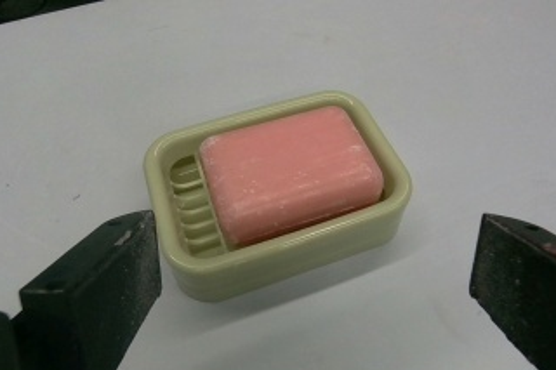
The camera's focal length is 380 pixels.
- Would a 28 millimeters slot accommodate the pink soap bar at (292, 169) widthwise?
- No
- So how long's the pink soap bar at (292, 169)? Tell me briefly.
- Estimated 76 millimeters.
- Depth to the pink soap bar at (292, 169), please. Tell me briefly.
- Around 170 millimeters.
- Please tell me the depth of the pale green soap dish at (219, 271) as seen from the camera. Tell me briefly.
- 162 millimeters, roughly.
